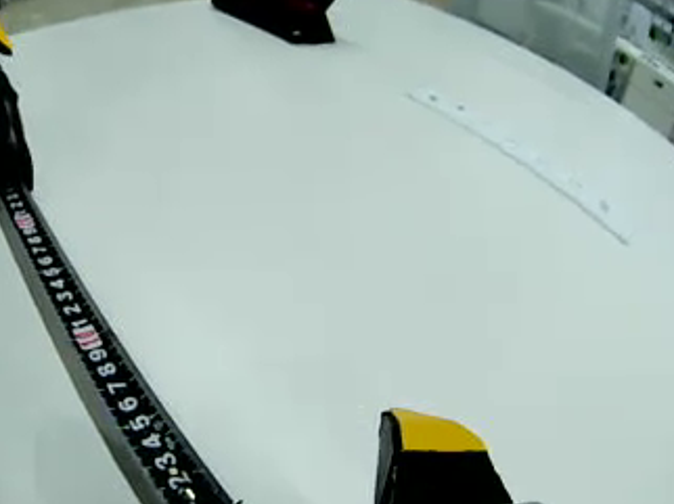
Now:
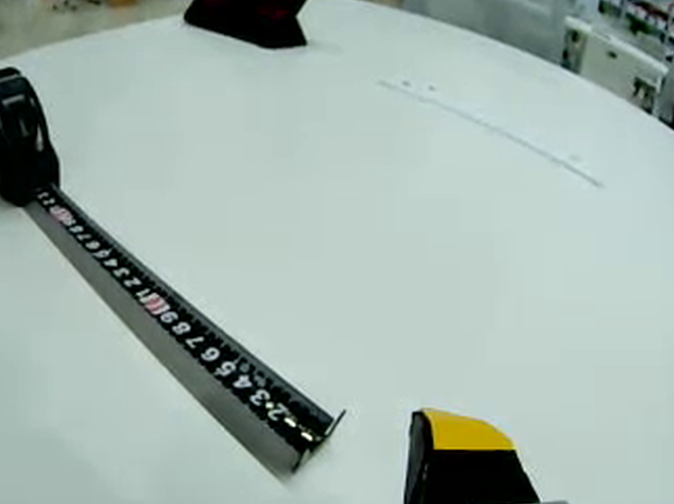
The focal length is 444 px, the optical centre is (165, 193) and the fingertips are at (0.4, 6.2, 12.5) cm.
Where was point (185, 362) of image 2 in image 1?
[100, 409]
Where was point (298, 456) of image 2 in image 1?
out of view
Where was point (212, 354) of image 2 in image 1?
[130, 404]
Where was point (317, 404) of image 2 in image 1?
[219, 483]
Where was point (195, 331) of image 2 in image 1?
[120, 375]
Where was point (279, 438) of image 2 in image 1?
out of view
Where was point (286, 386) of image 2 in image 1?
[193, 456]
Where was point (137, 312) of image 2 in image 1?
[67, 345]
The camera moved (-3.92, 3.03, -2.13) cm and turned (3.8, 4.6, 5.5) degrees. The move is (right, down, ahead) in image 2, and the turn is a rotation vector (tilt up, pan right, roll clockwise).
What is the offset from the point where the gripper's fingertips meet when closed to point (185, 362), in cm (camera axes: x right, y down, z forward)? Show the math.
Same point in image 1: (100, 409)
Lens distortion: significant, but it mostly cancels in the depth
Corrected for the turn = (100, 409) rotated by (-3.8, -4.6, -5.5) degrees = (84, 457)
Parallax in x = 84 - 185 = -101 px
Pixels from centre = 84 - 165 = -81 px
Depth = (focal length · move right - pixels from centre · move ahead) / parallax = (444 · (-3.92) - (-81) · (-2.13)) / (-101) = (-1740.48 - 172.53) / (-101) = -1913.01 / (-101) = 18.9 cm
Right of the camera ≈ 0.9 cm
Down from the camera ≈ 7.6 cm
Offset = (right, down, depth) - fingertips = (0.9, 7.6, 18.9) - (0.4, 6.2, 12.5) = (0.5, 1.4, 6.4) cm
Between the fingers? no
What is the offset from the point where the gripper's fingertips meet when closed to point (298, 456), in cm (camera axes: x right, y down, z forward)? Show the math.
Same point in image 1: out of view, so can't triangulate
Depth ≈ 14.2 cm
Right of the camera ≈ 5.1 cm
Down from the camera ≈ 10.0 cm
Offset = (right, down, depth) - fingertips = (5.1, 10.0, 14.2) - (0.4, 6.2, 12.5) = (4.7, 3.8, 1.7) cm
Between the fingers? no
